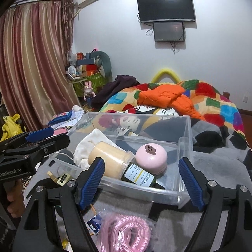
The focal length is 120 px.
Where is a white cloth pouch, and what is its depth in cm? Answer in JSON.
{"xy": [88, 145], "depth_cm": 24.3}
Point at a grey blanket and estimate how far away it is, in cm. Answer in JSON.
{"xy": [211, 165], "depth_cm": 20.8}
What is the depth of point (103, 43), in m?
1.50
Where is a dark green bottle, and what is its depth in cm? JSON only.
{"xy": [141, 175], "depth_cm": 17.3}
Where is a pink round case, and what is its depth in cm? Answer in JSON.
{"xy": [151, 158], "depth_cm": 20.3}
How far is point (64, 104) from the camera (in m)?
1.59
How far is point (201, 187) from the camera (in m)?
0.07
